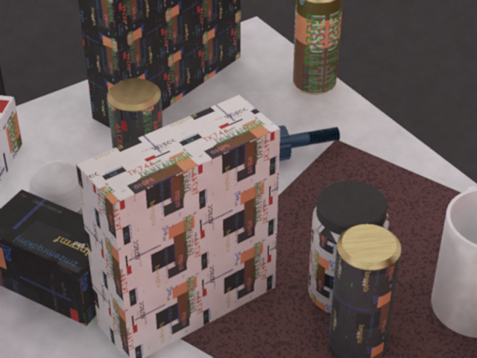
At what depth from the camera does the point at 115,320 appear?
35.41 inches

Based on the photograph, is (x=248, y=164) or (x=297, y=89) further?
(x=297, y=89)

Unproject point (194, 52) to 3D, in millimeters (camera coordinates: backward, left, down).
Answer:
(-1206, 51, -149)

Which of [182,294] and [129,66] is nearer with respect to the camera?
[182,294]

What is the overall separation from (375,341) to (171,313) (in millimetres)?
181

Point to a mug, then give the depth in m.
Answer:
(458,267), 0.898 m

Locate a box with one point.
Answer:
(46, 256)

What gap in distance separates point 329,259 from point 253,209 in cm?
8.2

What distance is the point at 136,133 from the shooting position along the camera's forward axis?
1009mm

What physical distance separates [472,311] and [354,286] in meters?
0.142

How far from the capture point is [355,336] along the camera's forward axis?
88.1cm

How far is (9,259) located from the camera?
3.132ft

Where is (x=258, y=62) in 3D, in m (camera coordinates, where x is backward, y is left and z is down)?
(-1.282, -0.025, -0.146)

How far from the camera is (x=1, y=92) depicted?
221.8cm

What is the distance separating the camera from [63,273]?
36.22 inches

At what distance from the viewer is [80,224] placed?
95.5 cm

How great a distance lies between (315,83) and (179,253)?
1.350ft

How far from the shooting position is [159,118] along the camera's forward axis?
101.7cm

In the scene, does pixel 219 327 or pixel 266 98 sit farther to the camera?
pixel 266 98
